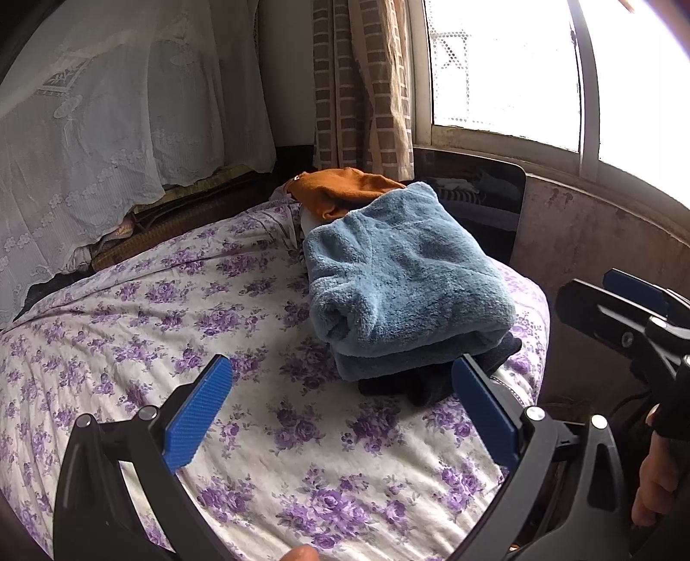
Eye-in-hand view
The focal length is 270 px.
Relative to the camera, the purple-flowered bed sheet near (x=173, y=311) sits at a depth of 36 centimetres.
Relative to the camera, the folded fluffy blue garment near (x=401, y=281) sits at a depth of 23 centimetres.
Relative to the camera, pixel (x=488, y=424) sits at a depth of 7 centimetres.
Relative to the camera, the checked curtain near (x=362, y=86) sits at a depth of 54 centimetres.
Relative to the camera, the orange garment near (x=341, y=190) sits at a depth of 35 centimetres.
